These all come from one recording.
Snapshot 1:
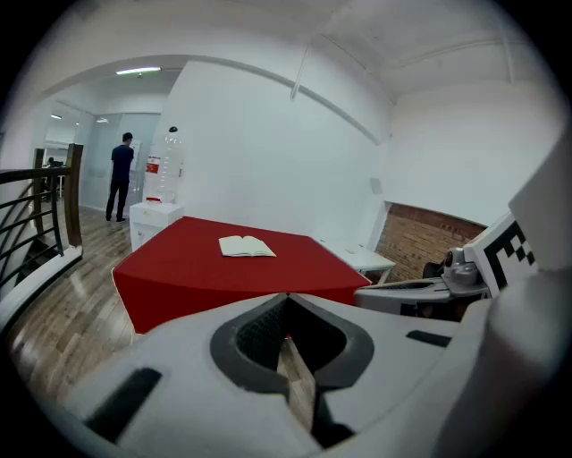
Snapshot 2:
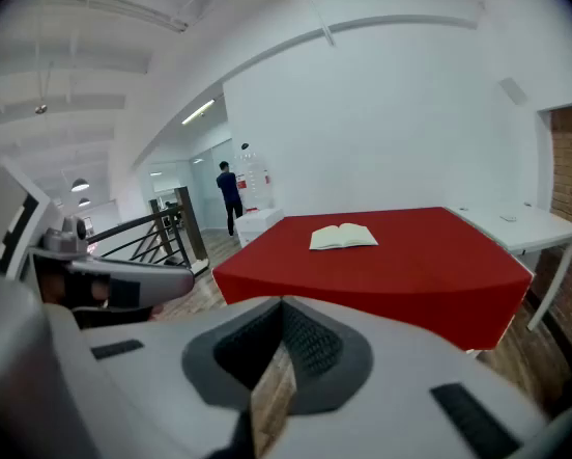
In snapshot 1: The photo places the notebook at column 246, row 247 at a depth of 72 centimetres.
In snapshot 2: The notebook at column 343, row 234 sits 72 centimetres from the camera.
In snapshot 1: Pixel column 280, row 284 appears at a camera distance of 53 centimetres.
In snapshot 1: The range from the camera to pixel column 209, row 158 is 91 centimetres.
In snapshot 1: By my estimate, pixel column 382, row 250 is 159 centimetres from the camera.
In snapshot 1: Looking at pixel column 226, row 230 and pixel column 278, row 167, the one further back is pixel column 278, row 167.
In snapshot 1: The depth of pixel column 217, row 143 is 89 centimetres.
